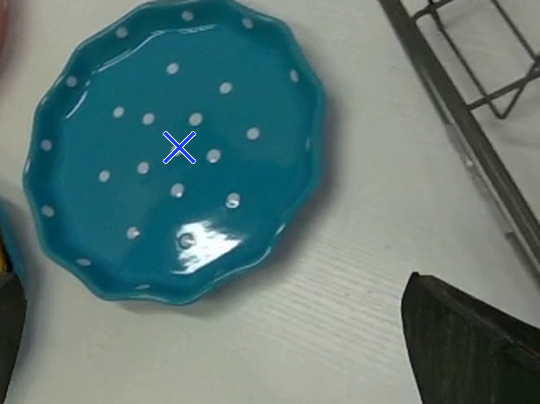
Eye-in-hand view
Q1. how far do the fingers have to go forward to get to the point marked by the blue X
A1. About 19.8 cm

